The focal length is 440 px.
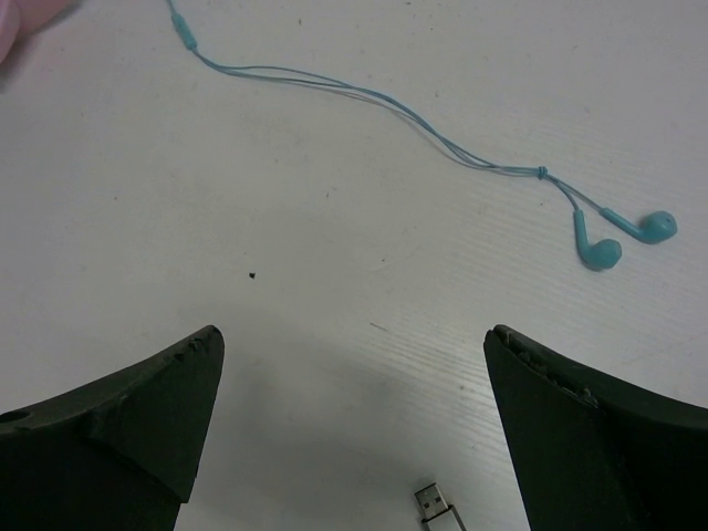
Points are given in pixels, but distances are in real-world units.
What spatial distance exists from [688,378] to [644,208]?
9.2 cm

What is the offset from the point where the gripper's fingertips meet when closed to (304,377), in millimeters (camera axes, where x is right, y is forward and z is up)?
(-25, 79, -33)

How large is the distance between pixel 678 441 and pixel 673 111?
0.267 metres

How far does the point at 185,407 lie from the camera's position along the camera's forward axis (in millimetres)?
115

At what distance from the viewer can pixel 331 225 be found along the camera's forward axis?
0.249 meters

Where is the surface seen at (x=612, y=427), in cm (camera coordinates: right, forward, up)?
(4.5, 7.6, -2.8)

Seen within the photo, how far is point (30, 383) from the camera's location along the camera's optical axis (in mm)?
237

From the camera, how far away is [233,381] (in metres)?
0.230

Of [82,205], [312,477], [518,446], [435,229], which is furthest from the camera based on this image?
[82,205]

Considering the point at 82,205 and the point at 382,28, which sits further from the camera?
the point at 382,28

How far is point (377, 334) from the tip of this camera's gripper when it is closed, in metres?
0.084

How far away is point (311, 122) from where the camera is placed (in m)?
0.269

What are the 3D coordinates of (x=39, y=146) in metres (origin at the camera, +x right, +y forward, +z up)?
(-0.204, 0.278, 0.080)

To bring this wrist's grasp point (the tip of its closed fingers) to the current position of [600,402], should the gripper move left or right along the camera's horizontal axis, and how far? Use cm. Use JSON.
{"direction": "right", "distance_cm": 4.8}

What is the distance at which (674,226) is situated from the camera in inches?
8.87

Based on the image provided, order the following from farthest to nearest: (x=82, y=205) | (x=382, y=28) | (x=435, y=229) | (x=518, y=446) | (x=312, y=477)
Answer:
1. (x=382, y=28)
2. (x=82, y=205)
3. (x=435, y=229)
4. (x=312, y=477)
5. (x=518, y=446)

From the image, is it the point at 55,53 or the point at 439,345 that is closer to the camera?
the point at 439,345

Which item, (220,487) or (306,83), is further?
(306,83)

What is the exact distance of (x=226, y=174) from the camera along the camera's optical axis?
0.263 metres

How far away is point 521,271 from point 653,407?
0.535 ft

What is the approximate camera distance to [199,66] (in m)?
0.287

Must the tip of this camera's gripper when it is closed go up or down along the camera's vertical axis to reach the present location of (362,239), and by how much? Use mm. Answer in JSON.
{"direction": "up", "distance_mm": 40}

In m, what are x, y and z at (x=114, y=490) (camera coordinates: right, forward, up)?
(-0.046, 0.082, -0.042)

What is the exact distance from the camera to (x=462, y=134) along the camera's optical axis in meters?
0.258

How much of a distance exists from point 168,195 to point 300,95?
0.103m

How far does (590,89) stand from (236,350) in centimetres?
25.9

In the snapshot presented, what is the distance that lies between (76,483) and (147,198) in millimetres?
222
